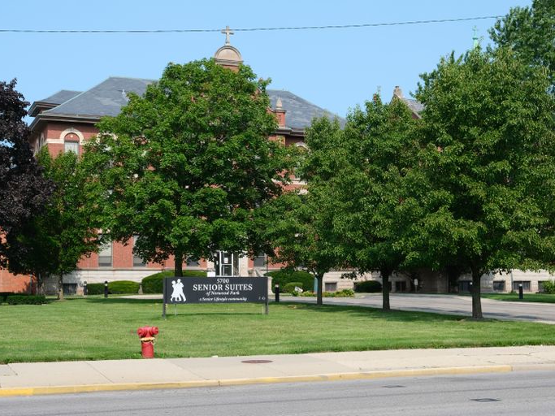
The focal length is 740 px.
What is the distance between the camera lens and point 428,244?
25204 millimetres

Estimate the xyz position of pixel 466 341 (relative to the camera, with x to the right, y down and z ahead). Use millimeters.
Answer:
(4827, 3423, 18909)

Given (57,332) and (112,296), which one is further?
(112,296)

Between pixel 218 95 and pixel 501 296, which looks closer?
pixel 218 95

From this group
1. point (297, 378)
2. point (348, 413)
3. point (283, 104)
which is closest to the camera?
point (348, 413)

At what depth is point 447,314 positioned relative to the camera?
3121 cm

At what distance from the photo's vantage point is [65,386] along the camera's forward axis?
40.2ft

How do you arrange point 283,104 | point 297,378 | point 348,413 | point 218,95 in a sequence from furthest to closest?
point 283,104
point 218,95
point 297,378
point 348,413

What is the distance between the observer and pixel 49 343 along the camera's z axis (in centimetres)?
1824

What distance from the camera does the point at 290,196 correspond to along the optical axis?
3859 cm

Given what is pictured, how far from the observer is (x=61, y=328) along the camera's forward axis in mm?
23198

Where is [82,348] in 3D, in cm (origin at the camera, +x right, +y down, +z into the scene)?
(-452, 327, 1717)

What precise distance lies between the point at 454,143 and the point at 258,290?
9103 millimetres

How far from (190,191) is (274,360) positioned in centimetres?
2577

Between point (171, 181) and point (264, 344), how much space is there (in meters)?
21.7

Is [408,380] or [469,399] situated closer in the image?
[469,399]

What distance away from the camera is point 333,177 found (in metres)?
35.1

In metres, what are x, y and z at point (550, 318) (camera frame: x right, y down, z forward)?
(10.75, 4.34, 29.06)

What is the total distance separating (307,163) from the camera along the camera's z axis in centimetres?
3784

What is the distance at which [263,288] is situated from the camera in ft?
92.4

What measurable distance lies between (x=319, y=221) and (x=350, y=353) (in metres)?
17.0

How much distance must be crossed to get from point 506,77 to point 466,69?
6.30 ft

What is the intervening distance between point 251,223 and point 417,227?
16096 millimetres
